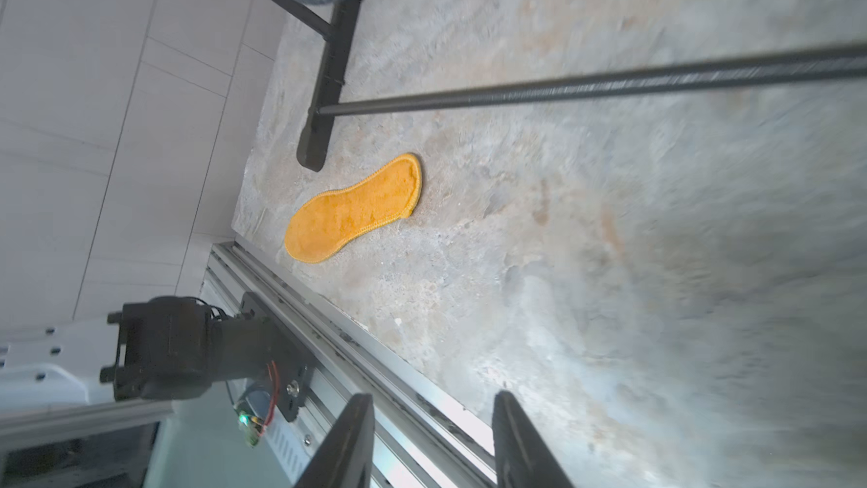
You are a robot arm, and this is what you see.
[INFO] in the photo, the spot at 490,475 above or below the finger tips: below
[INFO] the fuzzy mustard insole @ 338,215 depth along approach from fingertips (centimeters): 27.6
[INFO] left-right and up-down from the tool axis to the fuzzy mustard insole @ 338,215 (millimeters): 109 left, then 79 down
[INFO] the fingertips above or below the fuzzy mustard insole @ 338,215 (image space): below
